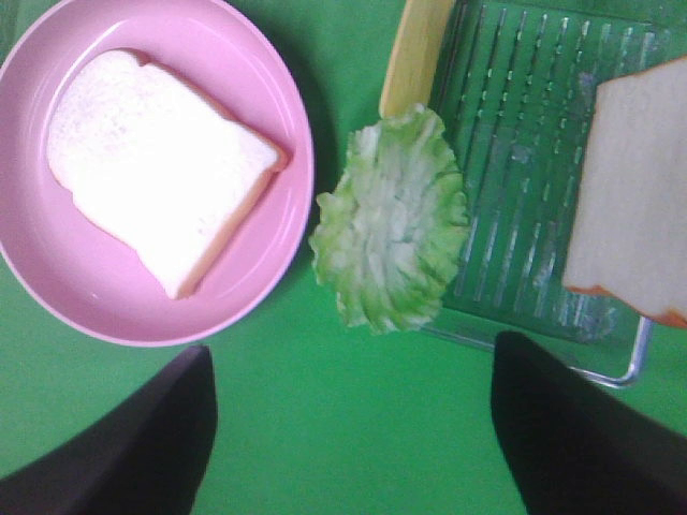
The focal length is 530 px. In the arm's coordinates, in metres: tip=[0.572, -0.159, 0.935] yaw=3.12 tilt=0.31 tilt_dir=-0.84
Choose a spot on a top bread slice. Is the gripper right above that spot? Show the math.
Top bread slice: pixel (156, 163)
Going straight down, the gripper lands at: (403, 258)
Offset right in the picture ≈ -0.148 m
Offset up in the picture ≈ 0.046 m
Picture right, in the arm's axes = (cos(yaw), sin(yaw)) = (cos(3.12), sin(3.12)) = (-1.000, 0.022)
Picture up, in the arm's axes = (-sin(yaw), cos(yaw)) = (-0.022, -1.000)
Move = offset right * picture right + offset up * picture up = -0.148 * (-1.000, 0.022) + 0.046 * (-0.022, -1.000) = (0.147, -0.049) m
Target = tip + move = (0.572, -0.159) + (0.147, -0.049) = (0.719, -0.208) m
Length of the move = sqrt(0.147^2 + (-0.049)^2) = 0.155 m
Lined up (within 0.02 m)? 0.155 >= 0.02, so no
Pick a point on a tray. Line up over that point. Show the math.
Tray: pixel (521, 70)
Going straight down, the gripper lands at: (403, 258)
Offset right in the picture ≈ 0.058 m
Offset up in the picture ≈ 0.099 m
Picture right, in the arm's axes = (cos(yaw), sin(yaw)) = (cos(3.12), sin(3.12)) = (-1.000, 0.022)
Picture up, in the arm's axes = (-sin(yaw), cos(yaw)) = (-0.022, -1.000)
Move = offset right * picture right + offset up * picture up = 0.058 * (-1.000, 0.022) + 0.099 * (-0.022, -1.000) = (-0.060, -0.098) m
Target = tip + move = (0.572, -0.159) + (-0.060, -0.098) = (0.512, -0.257) m
Length of the move = sqrt((-0.060)^2 + (-0.098)^2) = 0.115 m
Lined up already (within 0.02 m)? 0.115 >= 0.02, so no
